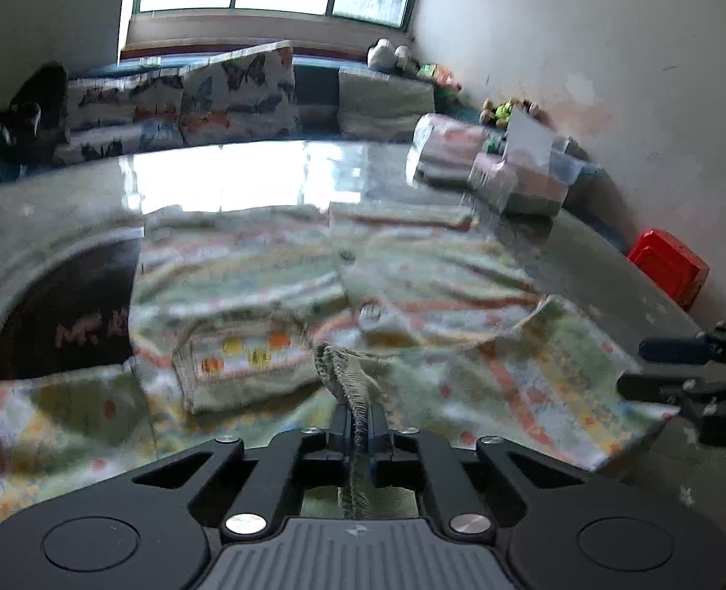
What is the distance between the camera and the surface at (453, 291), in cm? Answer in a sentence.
From the viewpoint of this photo, the surface at (453, 291) is 29.9 cm away.
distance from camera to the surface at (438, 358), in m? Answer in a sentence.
The camera sees the surface at (438, 358) at a depth of 0.220 m.
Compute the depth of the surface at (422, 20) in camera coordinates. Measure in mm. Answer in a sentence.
The distance between the lens and the surface at (422, 20) is 2445 mm.
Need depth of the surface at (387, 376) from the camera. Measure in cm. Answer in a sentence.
In camera coordinates, the surface at (387, 376) has a depth of 19.5 cm.
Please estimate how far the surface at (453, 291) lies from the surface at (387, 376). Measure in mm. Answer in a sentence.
Taking depth into account, the surface at (453, 291) and the surface at (387, 376) are 127 mm apart.
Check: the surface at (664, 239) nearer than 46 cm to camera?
Nope.
